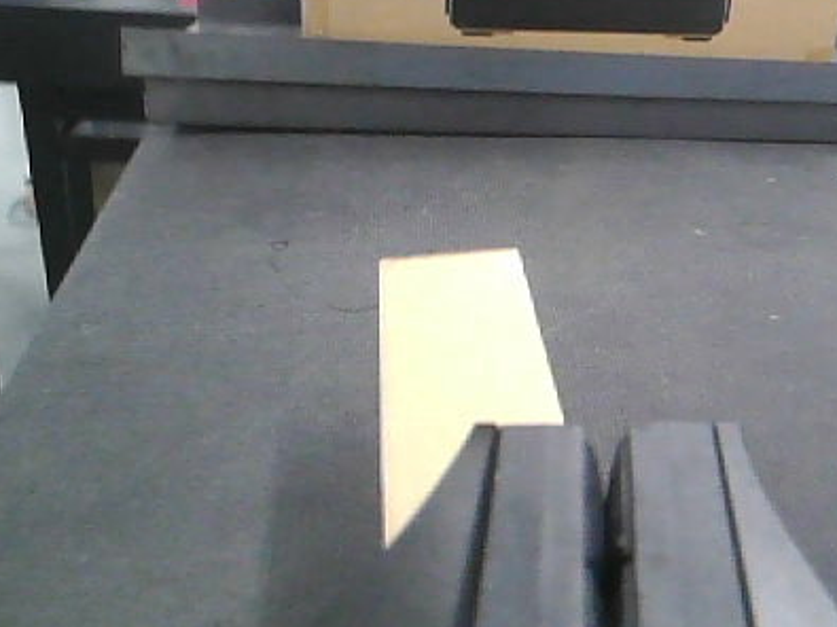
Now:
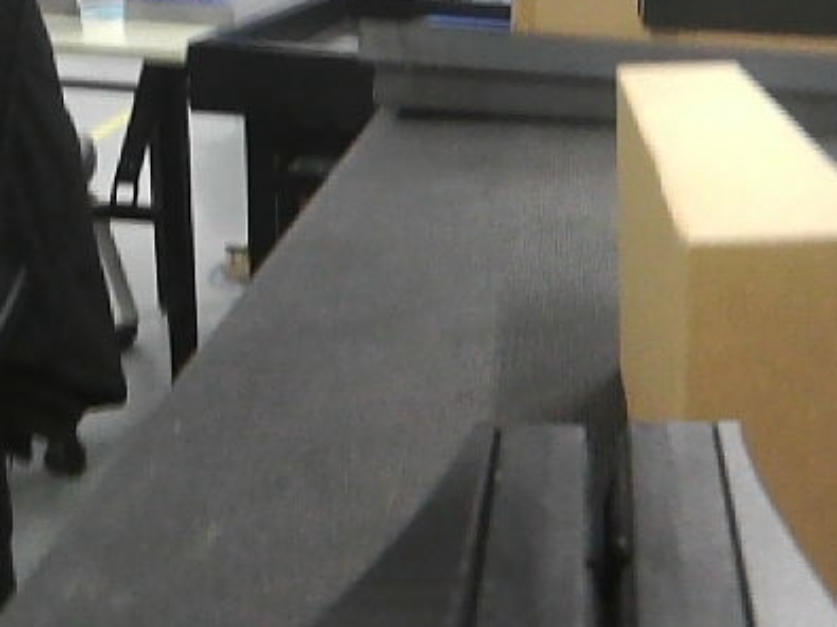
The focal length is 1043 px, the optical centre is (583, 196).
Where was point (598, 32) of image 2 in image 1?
[401, 35]
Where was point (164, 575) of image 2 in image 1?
out of view
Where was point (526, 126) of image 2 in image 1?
[325, 139]
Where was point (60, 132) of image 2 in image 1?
out of view
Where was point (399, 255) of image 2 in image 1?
[158, 381]
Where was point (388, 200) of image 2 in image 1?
[153, 281]
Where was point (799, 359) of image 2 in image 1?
out of view
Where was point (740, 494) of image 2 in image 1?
on the gripper
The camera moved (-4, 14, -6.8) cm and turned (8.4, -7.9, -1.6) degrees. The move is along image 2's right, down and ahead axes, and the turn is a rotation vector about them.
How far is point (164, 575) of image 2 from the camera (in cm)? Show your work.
Match in image 1: out of view, so can't triangulate
Estimated depth ≈ 34.8 cm
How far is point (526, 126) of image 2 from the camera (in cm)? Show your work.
Match in image 1: (325, 139)
Lens distortion: small
Corrected for the turn = (325, 139) rotated by (-8.4, 7.9, 1.6) degrees = (473, 287)
Shift in y = 287 - 126 = 161 px
Pixels from centre = 287 - 196 = 91 px
Depth = (focal length * move down - pixels from centre * move ahead) / shift = (1043 * 14 - 91 * (-6.8)) / 161 = (14602 - (-618.8)) / 161 = 15220.8 / 161 = 94.5 cm
